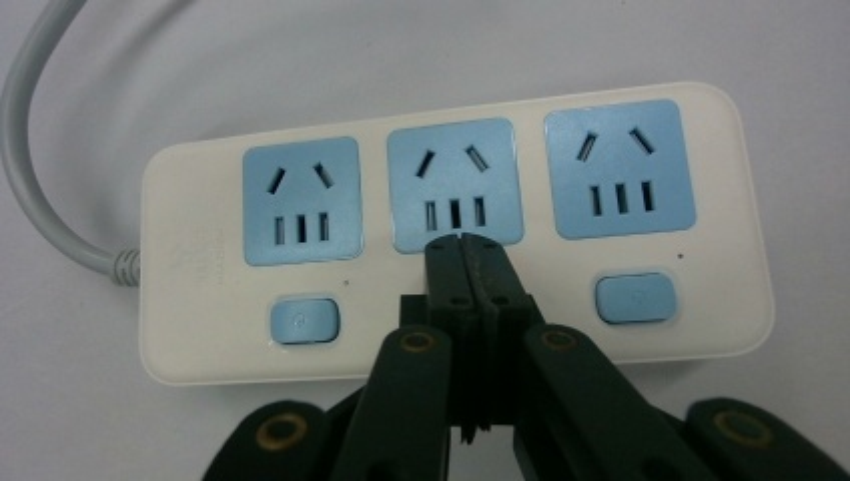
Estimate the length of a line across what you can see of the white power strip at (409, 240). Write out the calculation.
Real size ≈ 16.4 cm
Endpoints: (142, 259), (756, 216)
Apparent size = √((756 - 142)² + (259 - 216)²) = 616 px
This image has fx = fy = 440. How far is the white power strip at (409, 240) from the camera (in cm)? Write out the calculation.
Depth = focal length · real size / apparent size = 440 · 16.4 / 616 = 11.7 cm
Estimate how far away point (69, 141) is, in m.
0.17
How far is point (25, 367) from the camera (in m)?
0.16
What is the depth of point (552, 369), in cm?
6.4
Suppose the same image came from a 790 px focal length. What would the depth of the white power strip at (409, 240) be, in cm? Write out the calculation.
Depth = focal length · real size / apparent size = 790 · 16.4 / 616 = 21.0 cm
